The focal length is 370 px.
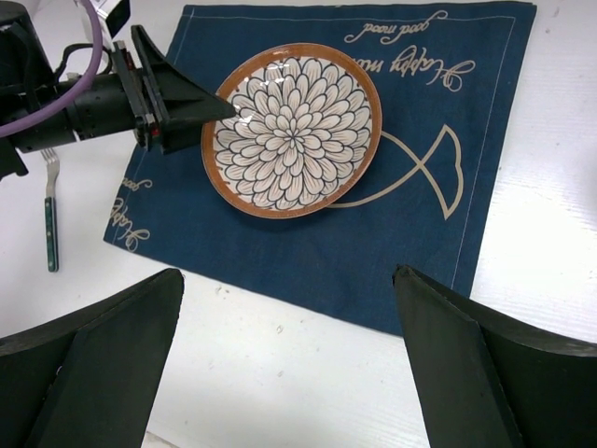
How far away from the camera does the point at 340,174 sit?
1.301ft

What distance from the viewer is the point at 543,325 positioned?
0.320 meters

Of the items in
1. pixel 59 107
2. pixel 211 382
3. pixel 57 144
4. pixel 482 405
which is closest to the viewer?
pixel 482 405

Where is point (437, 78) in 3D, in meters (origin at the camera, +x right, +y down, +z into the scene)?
(0.148, -0.160, 0.396)

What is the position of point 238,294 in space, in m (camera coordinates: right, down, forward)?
(-0.071, 0.078, 0.425)

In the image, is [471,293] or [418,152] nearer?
[471,293]

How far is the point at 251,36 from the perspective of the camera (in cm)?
49.5

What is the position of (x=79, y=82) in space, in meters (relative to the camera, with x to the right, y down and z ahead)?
(-0.194, -0.127, 0.321)

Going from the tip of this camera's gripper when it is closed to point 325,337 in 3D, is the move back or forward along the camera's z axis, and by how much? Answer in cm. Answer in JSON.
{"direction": "forward", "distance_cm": 23.2}

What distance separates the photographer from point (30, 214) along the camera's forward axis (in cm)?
56.8

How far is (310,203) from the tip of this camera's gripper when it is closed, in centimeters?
24.6

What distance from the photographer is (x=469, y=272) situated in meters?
0.346

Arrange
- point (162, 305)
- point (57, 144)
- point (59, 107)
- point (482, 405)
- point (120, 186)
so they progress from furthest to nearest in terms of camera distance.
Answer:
point (120, 186)
point (57, 144)
point (59, 107)
point (162, 305)
point (482, 405)

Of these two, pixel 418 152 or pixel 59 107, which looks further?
pixel 418 152

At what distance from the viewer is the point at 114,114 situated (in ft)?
1.160

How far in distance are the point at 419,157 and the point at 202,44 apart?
0.350 metres

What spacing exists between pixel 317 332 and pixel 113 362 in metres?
0.307

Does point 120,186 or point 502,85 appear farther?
point 120,186

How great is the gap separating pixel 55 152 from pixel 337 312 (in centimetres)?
51.1

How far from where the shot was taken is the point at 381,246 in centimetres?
37.8

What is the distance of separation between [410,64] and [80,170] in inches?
19.10

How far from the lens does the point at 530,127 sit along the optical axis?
1.171 ft

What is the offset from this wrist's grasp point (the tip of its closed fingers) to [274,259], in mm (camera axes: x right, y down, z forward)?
(-23, 17, 266)

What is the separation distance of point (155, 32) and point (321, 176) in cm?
37.8

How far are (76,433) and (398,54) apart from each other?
1.459 feet

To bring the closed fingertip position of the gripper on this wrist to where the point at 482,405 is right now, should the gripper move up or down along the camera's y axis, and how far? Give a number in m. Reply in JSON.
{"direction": "down", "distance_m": 0.019}

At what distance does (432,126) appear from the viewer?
0.387 m
